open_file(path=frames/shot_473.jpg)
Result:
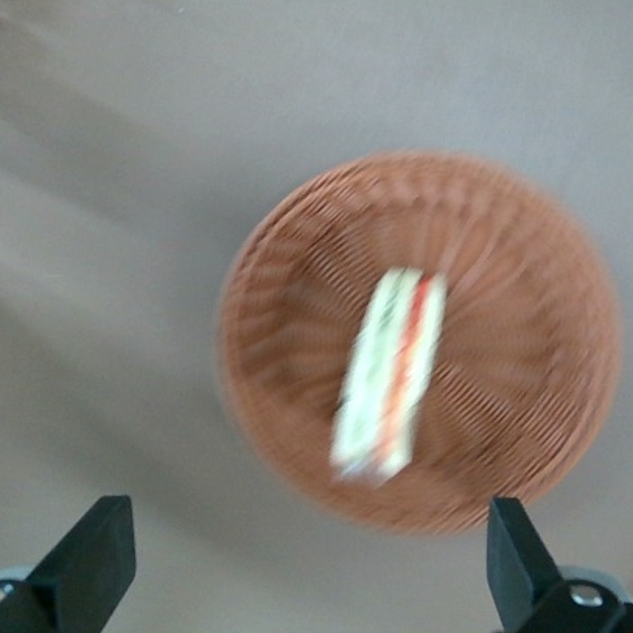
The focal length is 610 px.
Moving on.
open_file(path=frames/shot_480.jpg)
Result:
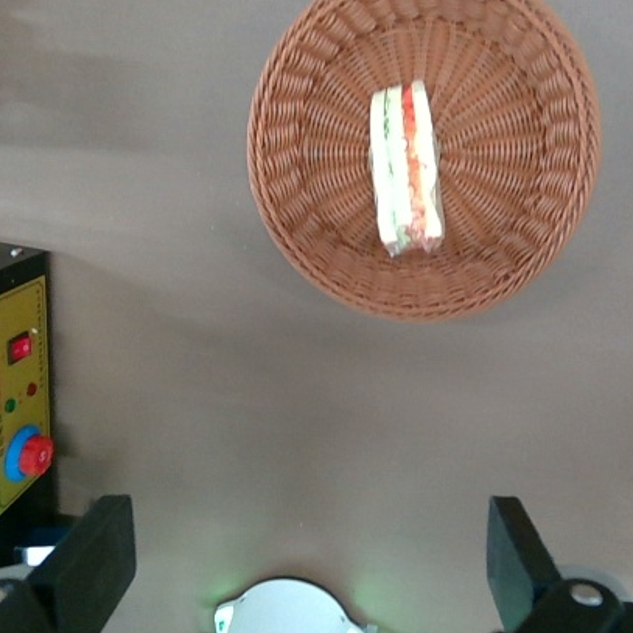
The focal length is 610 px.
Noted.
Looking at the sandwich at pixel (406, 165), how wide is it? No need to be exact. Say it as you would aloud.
Fifty-two millimetres.
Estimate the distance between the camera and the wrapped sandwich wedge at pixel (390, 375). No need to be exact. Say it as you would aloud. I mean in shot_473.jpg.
Four hundred eighteen millimetres.
